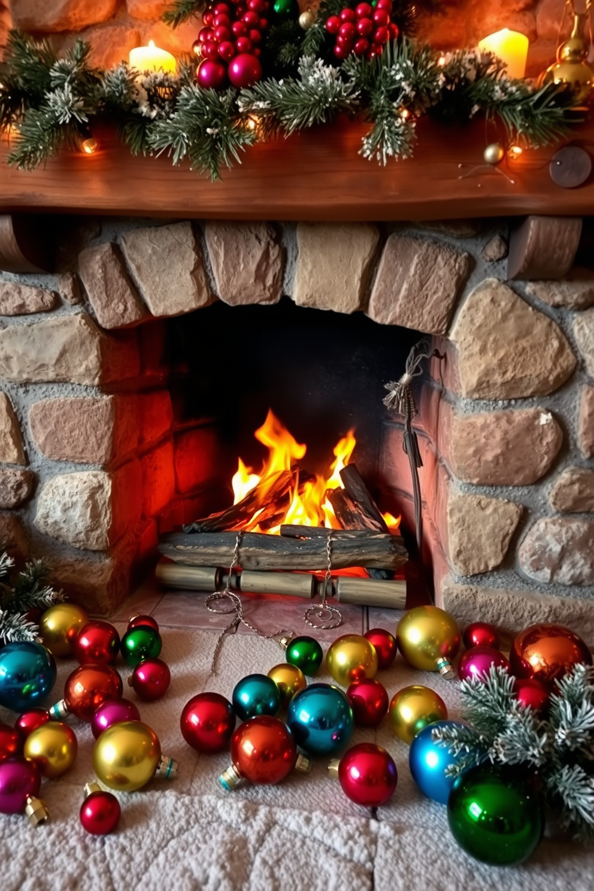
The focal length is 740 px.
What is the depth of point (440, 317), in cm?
92.3
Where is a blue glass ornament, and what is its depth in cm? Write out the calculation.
Pixel: (432, 763)
Endpoints: (430, 723), (434, 800)
Size in pixels = √((434 − 430)² + (800 − 723)²) = 77 px
Physical size ≈ 7.6 cm
Distance from the camera = focal length × physical size / size in pixels = 740 × 7.6 / 77 = 73.0 cm
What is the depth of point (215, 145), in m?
0.796
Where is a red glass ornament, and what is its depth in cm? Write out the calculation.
Pixel: (263, 750)
Endpoints: (254, 717), (273, 784)
Size in pixels = √((273 − 254)² + (784 − 717)²) = 70 px
Physical size ≈ 7.0 cm
Distance from the camera = focal length × physical size / size in pixels = 740 × 7.0 / 70 = 74.0 cm
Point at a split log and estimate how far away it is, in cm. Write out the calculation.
Pixel: (286, 549)
Endpoints: (157, 548), (405, 551)
Size in pixels = √((405 − 157)² + (551 − 548)²) = 248 px
Physical size ≈ 37.6 cm
Distance from the camera = focal length × physical size / size in pixels = 740 × 37.6 / 248 = 112.2 cm
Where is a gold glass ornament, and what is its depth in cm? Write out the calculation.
Pixel: (429, 639)
Endpoints: (411, 609), (451, 677)
Size in pixels = √((451 − 411)² + (677 − 609)²) = 79 px
Physical size ≈ 9.8 cm
Distance from the camera = focal length × physical size / size in pixels = 740 × 9.8 / 79 = 91.8 cm
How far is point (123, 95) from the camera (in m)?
0.806
